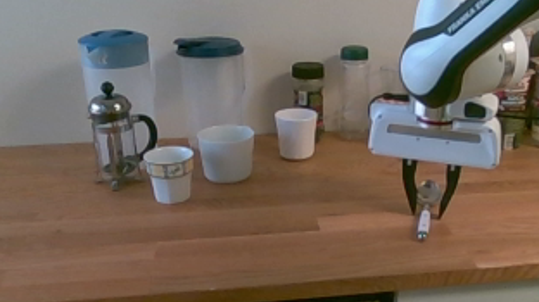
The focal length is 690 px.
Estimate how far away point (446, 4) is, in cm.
92.4
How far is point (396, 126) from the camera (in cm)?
104.9
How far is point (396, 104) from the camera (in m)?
1.046
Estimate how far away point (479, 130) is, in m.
1.003
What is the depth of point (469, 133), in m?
1.015
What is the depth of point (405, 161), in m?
1.074
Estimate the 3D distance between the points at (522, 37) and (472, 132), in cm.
16.6
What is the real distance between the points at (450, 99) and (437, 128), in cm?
17.1
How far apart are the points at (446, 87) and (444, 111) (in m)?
0.150
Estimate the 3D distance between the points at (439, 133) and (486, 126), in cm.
7.2
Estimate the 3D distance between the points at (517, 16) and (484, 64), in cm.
11.9
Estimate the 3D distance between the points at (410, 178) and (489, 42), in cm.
33.8
